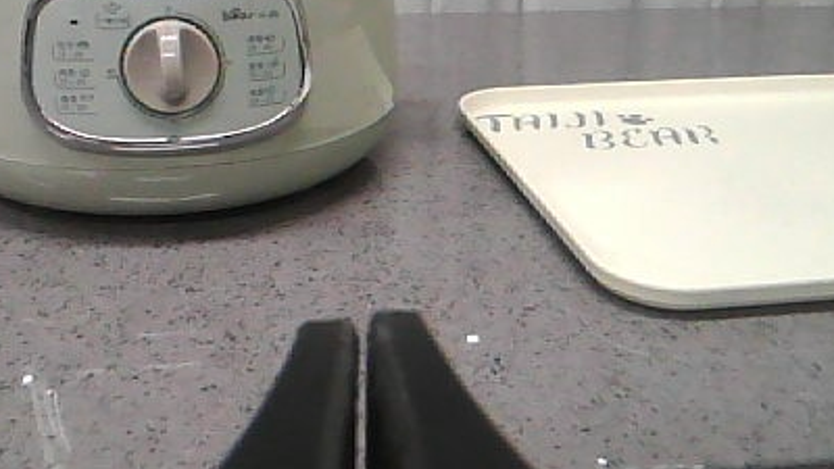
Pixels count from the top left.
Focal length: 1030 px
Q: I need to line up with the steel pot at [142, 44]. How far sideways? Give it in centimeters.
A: Left: 8.1 centimeters.
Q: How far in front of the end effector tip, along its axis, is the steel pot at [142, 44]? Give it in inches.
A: 11.9 inches.
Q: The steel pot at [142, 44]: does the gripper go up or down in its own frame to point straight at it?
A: Down.
